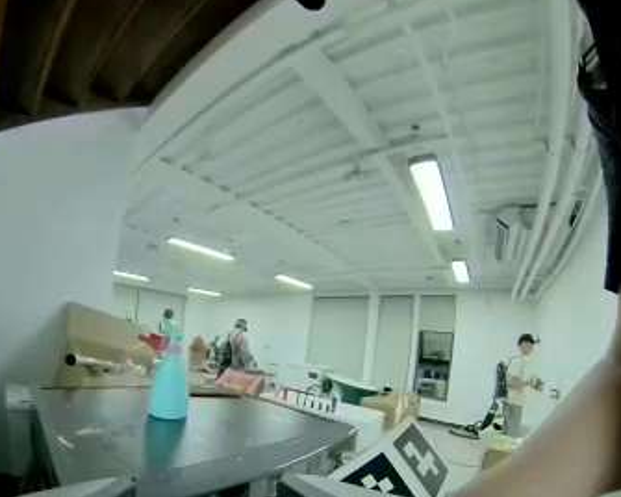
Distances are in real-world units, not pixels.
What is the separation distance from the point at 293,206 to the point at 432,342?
350.9 cm

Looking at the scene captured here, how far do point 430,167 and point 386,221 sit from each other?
4.889 feet

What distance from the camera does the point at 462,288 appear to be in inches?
199.93

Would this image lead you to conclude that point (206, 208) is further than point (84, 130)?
Yes

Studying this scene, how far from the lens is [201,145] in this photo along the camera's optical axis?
235.9 centimetres

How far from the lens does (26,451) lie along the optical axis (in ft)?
1.637

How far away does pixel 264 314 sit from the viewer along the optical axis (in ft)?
17.393

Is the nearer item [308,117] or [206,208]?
[308,117]

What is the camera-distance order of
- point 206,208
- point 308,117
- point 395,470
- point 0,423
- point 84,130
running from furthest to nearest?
point 206,208 > point 308,117 > point 84,130 > point 0,423 > point 395,470

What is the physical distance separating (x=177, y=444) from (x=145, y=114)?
2087mm

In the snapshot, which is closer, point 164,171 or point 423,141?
point 423,141

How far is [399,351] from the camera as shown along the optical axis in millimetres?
4927

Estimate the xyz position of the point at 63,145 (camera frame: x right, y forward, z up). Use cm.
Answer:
(-131.8, 124.5, 71.0)

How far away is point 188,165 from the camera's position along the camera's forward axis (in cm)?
261.1

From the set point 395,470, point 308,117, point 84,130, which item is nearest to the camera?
point 395,470

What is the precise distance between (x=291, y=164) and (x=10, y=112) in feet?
7.059

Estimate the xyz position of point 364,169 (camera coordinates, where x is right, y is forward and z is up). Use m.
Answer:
(0.456, 2.522, 0.660)

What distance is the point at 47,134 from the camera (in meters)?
1.150

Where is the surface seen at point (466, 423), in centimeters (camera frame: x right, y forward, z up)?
(288.0, 421.2, -270.9)

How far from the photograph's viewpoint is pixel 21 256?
955 mm

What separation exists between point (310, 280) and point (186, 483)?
15.880ft

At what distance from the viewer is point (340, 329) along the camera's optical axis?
5245 millimetres

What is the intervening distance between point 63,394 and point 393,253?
4.366 m
